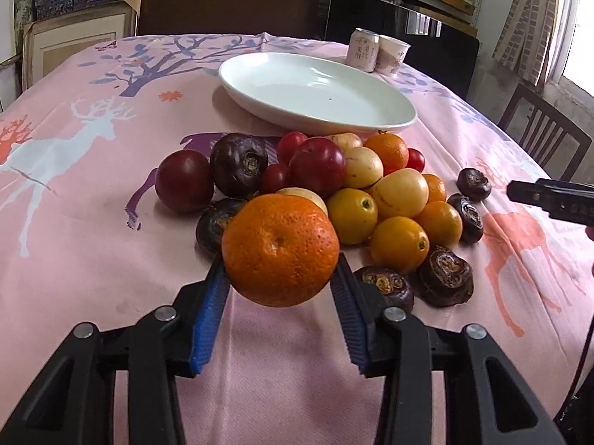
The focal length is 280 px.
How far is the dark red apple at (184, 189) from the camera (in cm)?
18.5
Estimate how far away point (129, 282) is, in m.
0.137
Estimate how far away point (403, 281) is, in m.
0.141
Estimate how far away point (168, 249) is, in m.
0.162
